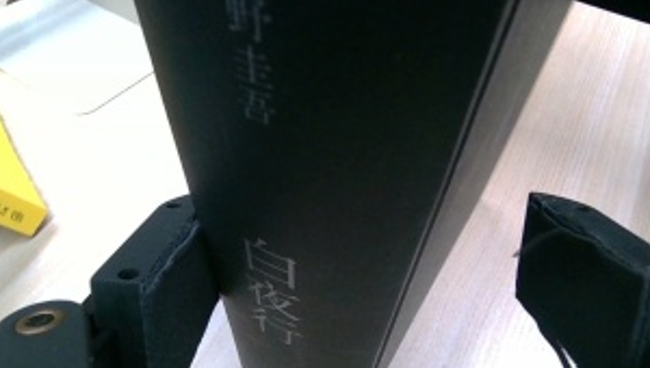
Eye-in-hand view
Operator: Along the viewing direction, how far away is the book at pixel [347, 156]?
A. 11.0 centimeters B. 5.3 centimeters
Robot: B
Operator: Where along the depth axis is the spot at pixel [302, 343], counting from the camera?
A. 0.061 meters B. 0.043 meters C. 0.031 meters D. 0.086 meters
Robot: D
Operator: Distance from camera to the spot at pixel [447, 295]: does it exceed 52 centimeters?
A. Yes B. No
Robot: B
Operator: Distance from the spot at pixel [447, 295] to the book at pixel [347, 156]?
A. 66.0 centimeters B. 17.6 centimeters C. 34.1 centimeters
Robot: B
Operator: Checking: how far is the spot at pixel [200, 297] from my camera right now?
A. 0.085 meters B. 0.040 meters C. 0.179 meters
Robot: A
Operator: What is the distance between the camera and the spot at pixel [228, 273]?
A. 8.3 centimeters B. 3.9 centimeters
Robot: A
